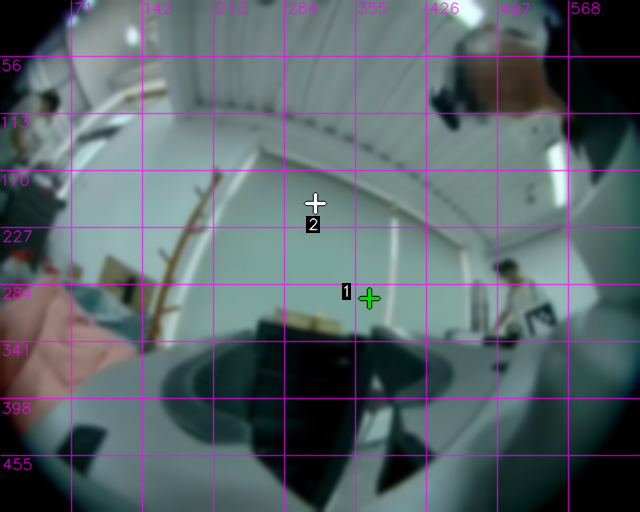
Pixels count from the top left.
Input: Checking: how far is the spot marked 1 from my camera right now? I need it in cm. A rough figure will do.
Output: about 129 cm
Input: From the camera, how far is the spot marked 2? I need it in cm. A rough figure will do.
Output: about 142 cm
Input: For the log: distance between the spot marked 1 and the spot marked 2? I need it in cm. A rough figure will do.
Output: about 103 cm
